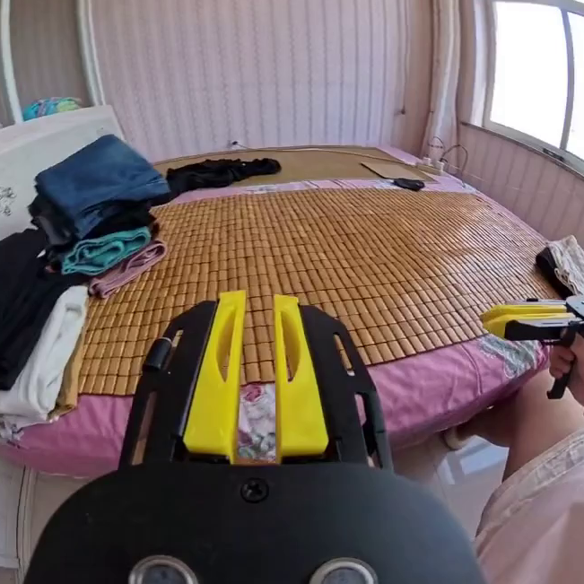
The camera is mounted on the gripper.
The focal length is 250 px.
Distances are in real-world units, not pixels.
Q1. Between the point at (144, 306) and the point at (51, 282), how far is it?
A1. 23 centimeters

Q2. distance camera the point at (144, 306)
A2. 54 centimeters

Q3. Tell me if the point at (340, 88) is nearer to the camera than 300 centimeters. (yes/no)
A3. yes

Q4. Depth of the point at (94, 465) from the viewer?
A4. 32 centimeters

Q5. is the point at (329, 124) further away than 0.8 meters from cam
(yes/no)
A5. yes

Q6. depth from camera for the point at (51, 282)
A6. 38 centimeters

